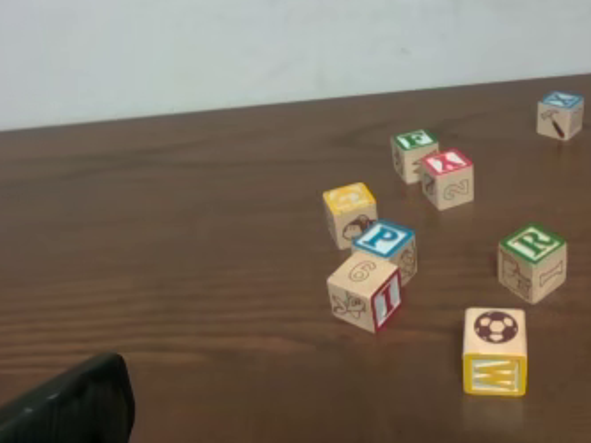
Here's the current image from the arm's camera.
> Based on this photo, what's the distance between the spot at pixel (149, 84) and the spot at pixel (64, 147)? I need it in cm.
10.4
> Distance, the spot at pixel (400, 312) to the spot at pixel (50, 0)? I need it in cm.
47.7
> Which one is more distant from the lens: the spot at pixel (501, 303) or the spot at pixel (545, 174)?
spot at pixel (545, 174)
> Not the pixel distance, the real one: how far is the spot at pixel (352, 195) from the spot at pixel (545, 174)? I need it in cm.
16.0
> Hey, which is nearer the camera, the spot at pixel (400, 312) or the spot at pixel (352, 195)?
spot at pixel (400, 312)
